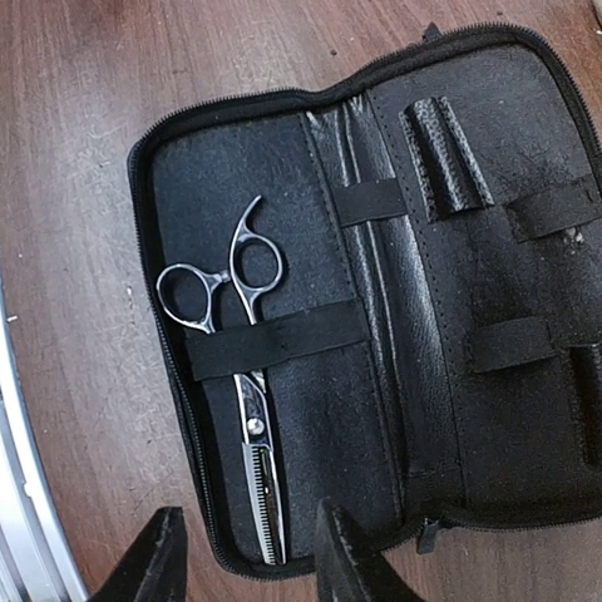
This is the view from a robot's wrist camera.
<question>Could you tell me how far to the left or right the black case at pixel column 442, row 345 is from the fingers in centimetres? No need to be exact. Digits only. Use signs: + is left.</question>
<answer>-8</answer>
<question>The distance from the gripper fingertips to the longer scissors is what in centimetres? No need to be exact. Digits only.</question>
<answer>8</answer>
<question>So how far away from us is the black case in this picture in centimetres? No need to be exact. Digits only.</question>
<answer>17</answer>
